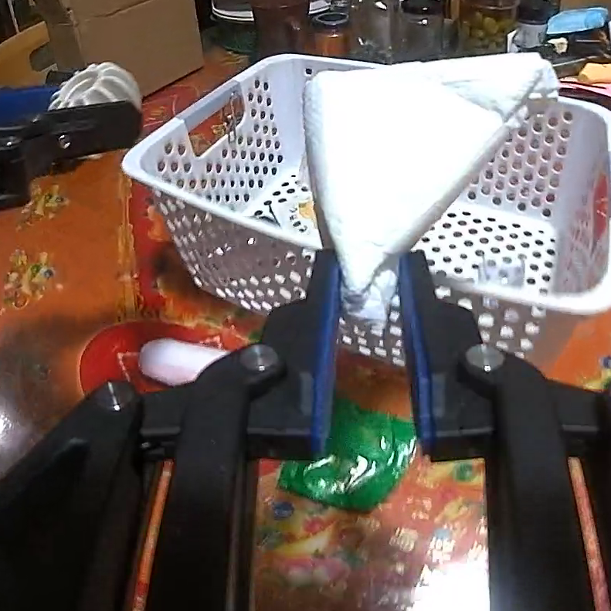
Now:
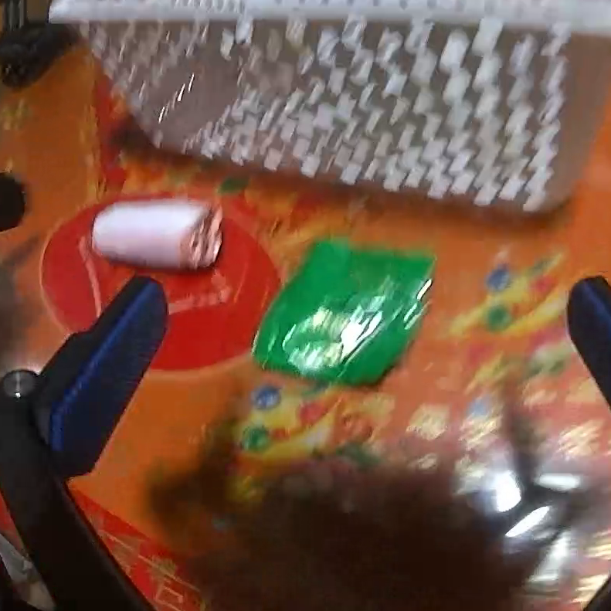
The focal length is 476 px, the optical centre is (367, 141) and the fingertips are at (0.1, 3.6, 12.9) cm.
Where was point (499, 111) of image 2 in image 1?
[486, 342]
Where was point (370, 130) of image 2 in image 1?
[383, 326]
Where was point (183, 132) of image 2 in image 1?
[220, 279]
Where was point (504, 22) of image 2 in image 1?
[500, 298]
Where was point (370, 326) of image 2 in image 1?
[369, 469]
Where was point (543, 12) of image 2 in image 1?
[530, 294]
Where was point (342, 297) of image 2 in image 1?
[350, 446]
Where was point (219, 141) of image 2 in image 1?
[252, 298]
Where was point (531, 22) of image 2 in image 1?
[520, 300]
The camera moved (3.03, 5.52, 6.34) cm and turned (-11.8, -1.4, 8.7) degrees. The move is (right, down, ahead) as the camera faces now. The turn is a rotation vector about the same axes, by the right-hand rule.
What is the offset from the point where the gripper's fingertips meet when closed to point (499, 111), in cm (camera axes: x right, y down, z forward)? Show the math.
In image 1: (486, 342)
Lens distortion: too large to triangulate
Depth: about 17.3 cm
Right of the camera: about 5.0 cm
Down from the camera: about -1.1 cm
From the fingertips = (right, down, depth) - fingertips = (5.0, -1.1, 17.3) - (0.1, 3.6, 12.9) = (4.9, -4.7, 4.4) cm
Between the fingers? no
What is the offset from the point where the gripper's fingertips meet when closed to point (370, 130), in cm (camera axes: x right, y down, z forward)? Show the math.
In image 1: (383, 326)
Lens distortion: too large to triangulate
Depth: about 20.4 cm
Right of the camera = (x - centre x) * depth / focal length = (370 - 367) * 20.4 / 476 = 0.1 cm
Down from the camera = (y - centre y) * depth / focal length = (130 - 141) * 20.4 / 476 = -0.5 cm
From the fingertips = (right, down, depth) - fingertips = (0.1, -0.5, 20.4) - (0.1, 3.6, 12.9) = (0.0, -4.1, 7.5) cm
Between the fingers? no
